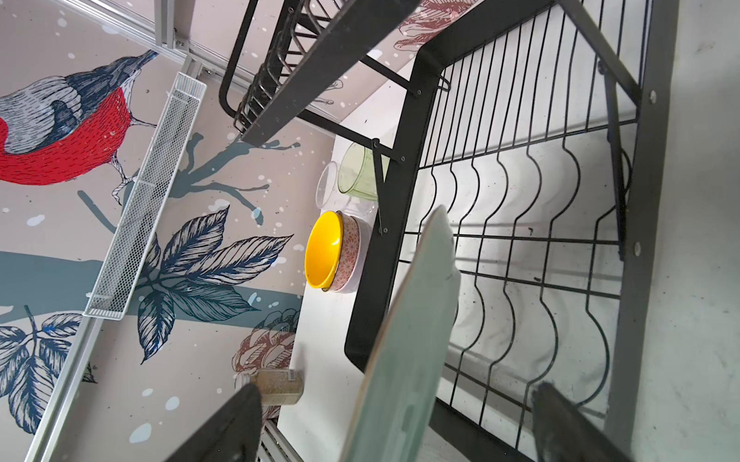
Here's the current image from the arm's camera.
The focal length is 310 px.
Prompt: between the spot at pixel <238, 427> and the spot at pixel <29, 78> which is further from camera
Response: spot at pixel <29, 78>

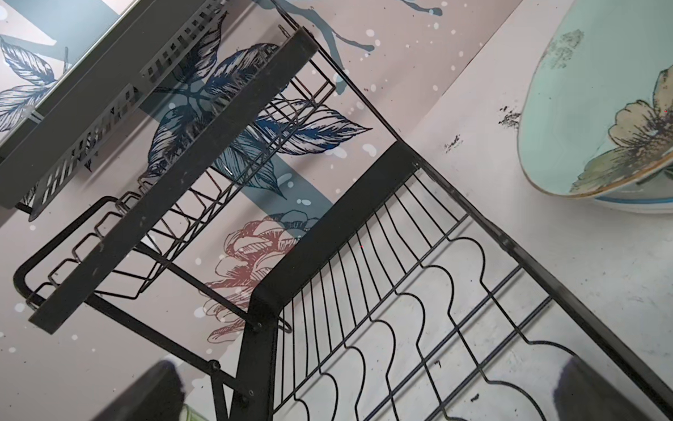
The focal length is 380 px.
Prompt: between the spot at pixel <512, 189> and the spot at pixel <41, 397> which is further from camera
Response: spot at pixel <41, 397>

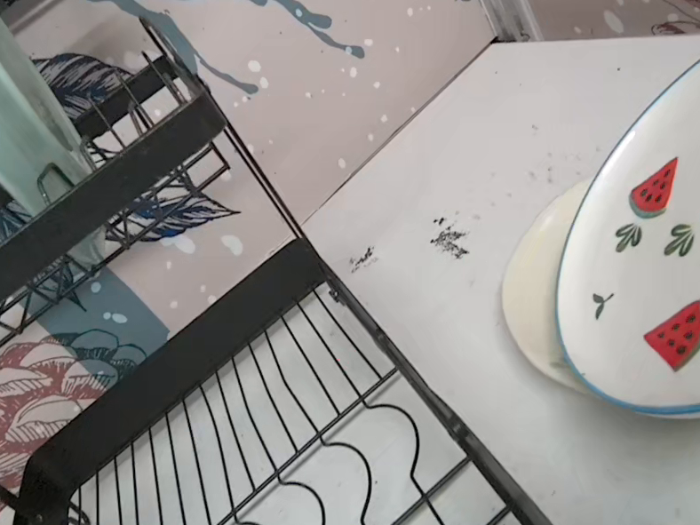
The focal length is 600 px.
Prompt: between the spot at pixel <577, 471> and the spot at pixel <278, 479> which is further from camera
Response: spot at pixel <278, 479>

